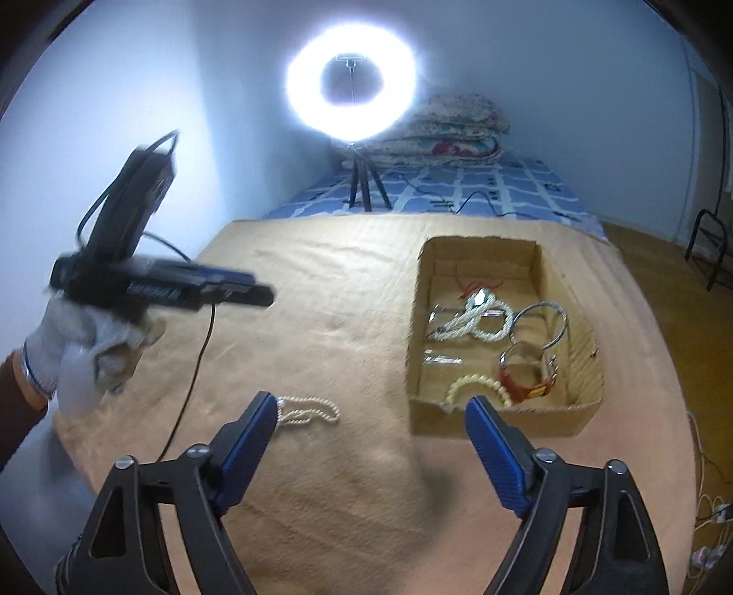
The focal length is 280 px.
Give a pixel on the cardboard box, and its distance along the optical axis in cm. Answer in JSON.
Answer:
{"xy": [546, 423], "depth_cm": 17.5}

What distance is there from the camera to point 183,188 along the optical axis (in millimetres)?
552

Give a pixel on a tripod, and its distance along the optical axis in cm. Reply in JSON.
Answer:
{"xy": [362, 183], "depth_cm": 60.7}

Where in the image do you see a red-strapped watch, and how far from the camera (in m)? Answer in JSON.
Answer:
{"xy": [527, 375], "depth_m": 0.245}

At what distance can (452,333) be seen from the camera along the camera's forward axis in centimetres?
29.7

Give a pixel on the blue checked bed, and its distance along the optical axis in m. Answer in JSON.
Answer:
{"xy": [458, 192], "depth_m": 0.742}

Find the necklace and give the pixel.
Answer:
(307, 412)

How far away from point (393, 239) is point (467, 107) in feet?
2.51

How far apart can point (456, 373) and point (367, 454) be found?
0.12m

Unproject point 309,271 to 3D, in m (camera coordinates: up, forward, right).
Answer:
(0.082, 0.473, -0.099)

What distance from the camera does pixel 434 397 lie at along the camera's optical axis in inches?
9.83

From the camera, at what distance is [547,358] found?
226 mm

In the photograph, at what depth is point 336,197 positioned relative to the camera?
32.87 inches

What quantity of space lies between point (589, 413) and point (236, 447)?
0.762ft

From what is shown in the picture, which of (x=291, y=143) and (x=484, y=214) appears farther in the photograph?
(x=291, y=143)

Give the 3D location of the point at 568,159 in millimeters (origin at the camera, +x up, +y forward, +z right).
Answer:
(891, 1089, 1128)

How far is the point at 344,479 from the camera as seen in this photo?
21.1 centimetres

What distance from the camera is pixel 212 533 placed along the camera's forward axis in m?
0.04

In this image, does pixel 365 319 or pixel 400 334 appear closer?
pixel 400 334

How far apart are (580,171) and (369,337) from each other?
1673mm

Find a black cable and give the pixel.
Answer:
(193, 380)

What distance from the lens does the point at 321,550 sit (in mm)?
164

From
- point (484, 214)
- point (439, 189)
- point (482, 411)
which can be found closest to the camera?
point (482, 411)
